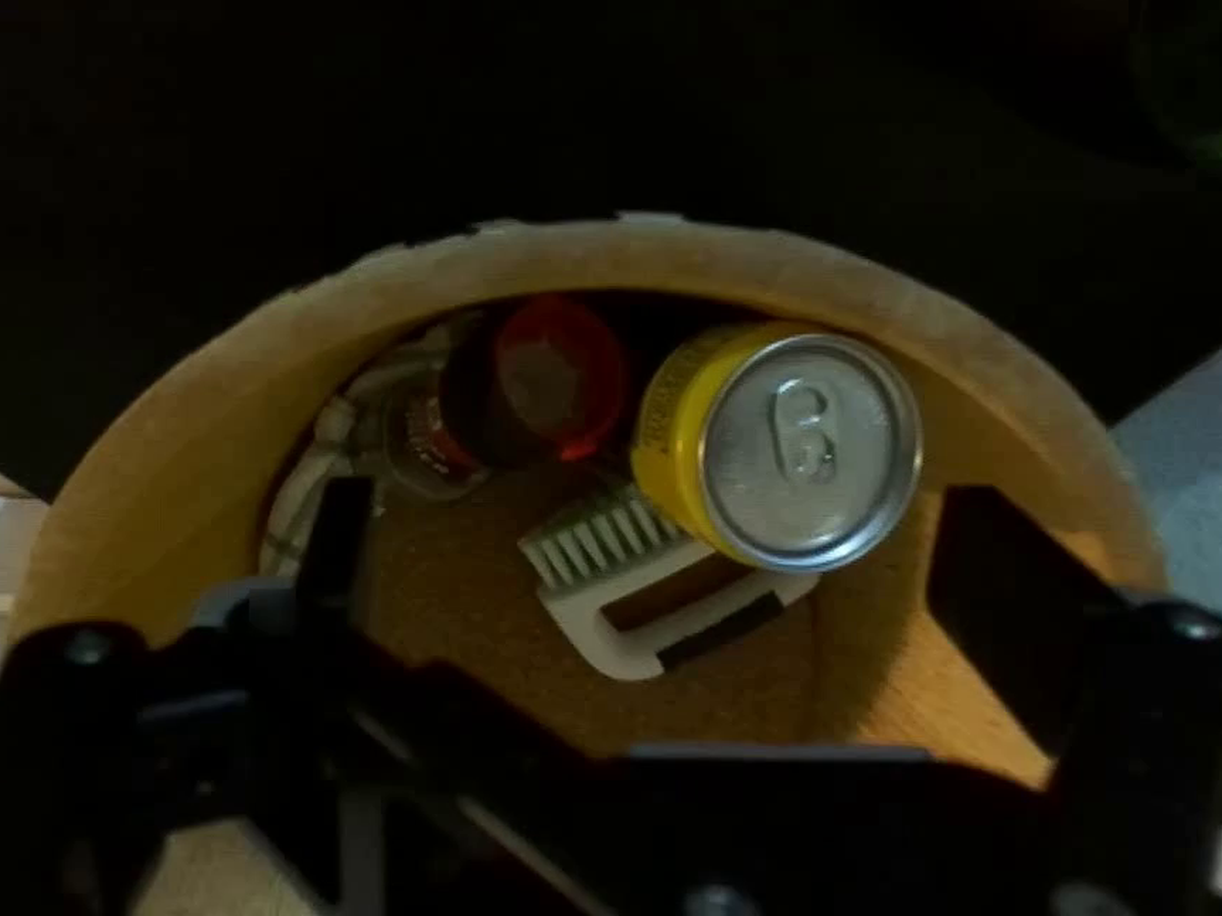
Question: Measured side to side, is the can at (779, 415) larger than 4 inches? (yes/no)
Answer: No

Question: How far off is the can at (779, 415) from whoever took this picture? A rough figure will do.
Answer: I'd estimate 9 inches.

